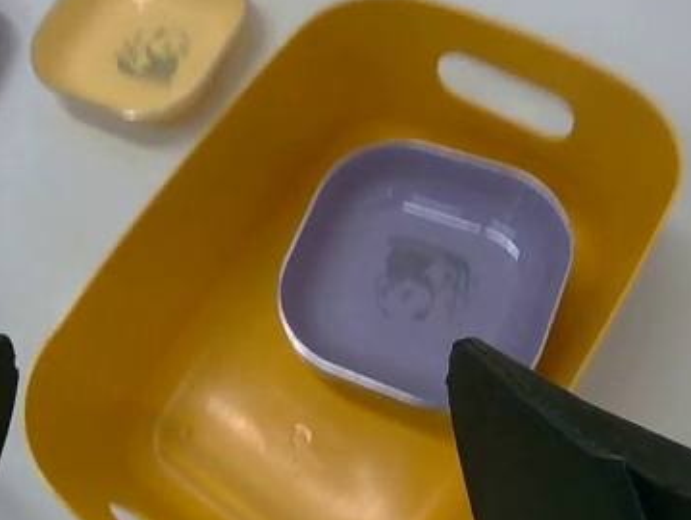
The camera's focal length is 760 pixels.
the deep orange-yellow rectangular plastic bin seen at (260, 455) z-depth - 42.8 cm
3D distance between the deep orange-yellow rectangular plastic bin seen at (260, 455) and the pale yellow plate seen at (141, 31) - 33.2 cm
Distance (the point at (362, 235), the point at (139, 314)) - 14.2 cm
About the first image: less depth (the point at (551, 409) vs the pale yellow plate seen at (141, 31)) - the point at (551, 409)
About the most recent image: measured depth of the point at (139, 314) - 40.2 cm
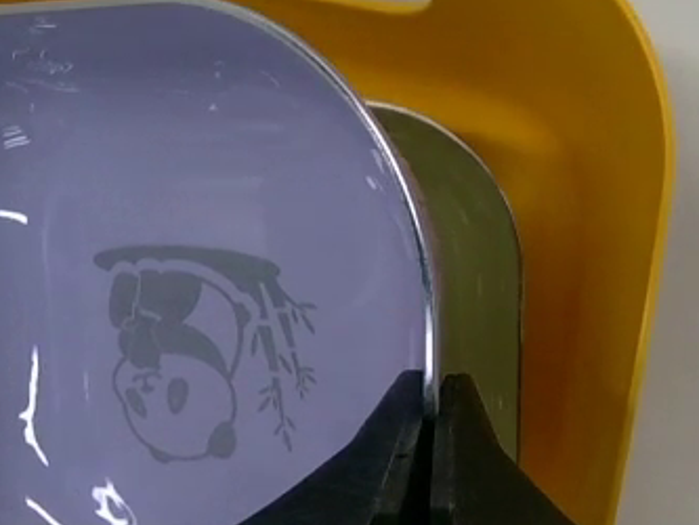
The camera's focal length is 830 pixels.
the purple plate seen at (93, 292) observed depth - 19.1 cm
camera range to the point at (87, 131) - 18.4 cm
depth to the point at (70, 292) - 19.3 cm
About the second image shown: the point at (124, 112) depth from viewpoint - 18.0 cm
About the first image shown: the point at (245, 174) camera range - 43.4 cm
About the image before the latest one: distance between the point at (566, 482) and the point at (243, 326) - 37.4 cm
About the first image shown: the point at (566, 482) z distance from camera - 9.6 cm
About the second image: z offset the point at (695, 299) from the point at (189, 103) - 7.8 cm
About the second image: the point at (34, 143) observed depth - 18.9 cm
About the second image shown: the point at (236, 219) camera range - 17.6 cm
